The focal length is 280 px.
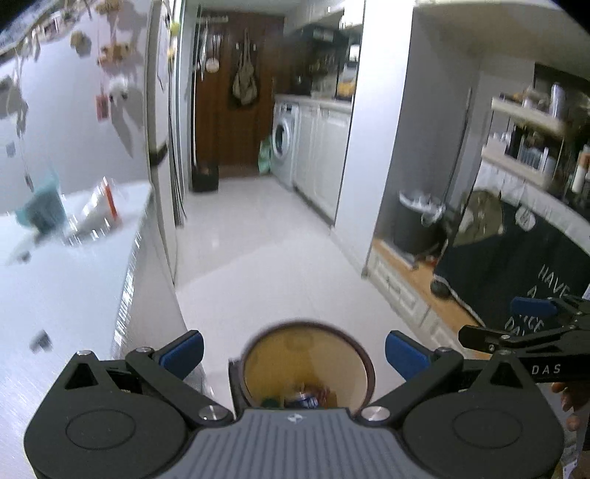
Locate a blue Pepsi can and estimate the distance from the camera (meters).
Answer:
[301,400], 0.555 meters

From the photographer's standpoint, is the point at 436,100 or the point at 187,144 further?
the point at 187,144

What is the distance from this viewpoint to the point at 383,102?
1.14 metres

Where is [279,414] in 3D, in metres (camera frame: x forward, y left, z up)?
(0.060, 0.004, -0.035)

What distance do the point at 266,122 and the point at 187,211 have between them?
1577mm

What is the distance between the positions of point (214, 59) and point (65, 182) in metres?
2.38

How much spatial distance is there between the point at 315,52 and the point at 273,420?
3498 mm

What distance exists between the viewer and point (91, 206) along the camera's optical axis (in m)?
0.32

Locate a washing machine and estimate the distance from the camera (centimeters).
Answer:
(282,142), 248.7 centimeters

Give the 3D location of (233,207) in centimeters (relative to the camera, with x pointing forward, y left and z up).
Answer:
(222.0, 50.3, 51.4)

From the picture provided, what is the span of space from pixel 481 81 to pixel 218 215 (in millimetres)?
2061

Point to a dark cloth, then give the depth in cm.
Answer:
(516, 265), 75.5 cm

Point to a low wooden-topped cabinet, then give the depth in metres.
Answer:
(413,284), 1.190 metres

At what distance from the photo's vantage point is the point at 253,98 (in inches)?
104.55

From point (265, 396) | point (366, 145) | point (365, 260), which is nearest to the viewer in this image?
point (265, 396)

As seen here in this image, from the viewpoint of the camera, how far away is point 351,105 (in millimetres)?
1416

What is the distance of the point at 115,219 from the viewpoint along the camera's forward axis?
0.34m

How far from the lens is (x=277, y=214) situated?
2.17 metres

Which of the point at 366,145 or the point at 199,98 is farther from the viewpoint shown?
the point at 199,98

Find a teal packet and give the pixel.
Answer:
(42, 208)

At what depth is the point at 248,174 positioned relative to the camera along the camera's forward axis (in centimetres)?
295.0

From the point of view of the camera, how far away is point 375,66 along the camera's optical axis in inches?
43.60
